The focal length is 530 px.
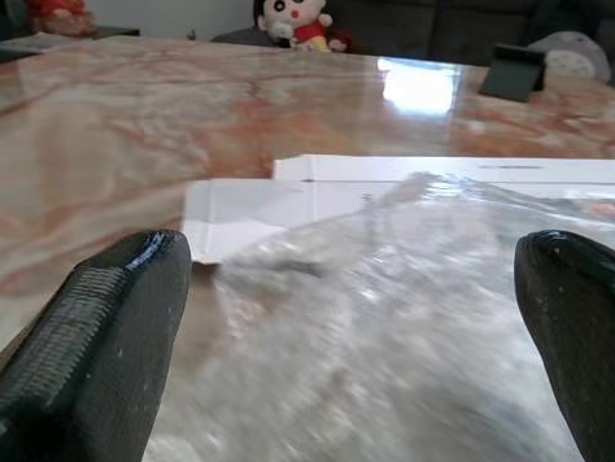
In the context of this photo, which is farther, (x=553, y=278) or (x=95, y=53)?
(x=95, y=53)

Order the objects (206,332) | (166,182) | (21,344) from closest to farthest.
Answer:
(21,344) < (206,332) < (166,182)

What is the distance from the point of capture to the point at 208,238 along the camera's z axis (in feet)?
0.886

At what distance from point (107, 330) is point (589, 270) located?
68 mm

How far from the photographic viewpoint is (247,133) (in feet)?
1.524

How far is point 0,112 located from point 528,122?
20.72 inches

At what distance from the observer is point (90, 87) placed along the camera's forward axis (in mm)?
576

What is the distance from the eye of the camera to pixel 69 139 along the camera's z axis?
42.7 centimetres

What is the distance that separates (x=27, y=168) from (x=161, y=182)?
0.327 feet

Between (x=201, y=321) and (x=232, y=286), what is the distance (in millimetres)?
28

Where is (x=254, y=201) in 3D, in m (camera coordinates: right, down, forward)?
(-0.028, -0.016, 0.286)

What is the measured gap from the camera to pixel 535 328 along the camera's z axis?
0.316 feet

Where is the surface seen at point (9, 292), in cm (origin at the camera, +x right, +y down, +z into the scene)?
(-13.8, 2.8, 24.7)

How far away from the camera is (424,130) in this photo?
1.662 ft

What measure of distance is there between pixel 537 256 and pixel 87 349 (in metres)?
0.075

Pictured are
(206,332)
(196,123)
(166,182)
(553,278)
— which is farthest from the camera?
(196,123)

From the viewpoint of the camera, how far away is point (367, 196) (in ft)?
0.949

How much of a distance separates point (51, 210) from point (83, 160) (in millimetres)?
84

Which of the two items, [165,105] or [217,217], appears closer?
[217,217]

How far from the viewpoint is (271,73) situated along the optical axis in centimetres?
69.1

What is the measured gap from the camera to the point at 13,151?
0.399 metres

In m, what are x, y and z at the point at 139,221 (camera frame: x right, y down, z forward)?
(-0.099, -0.006, 0.312)
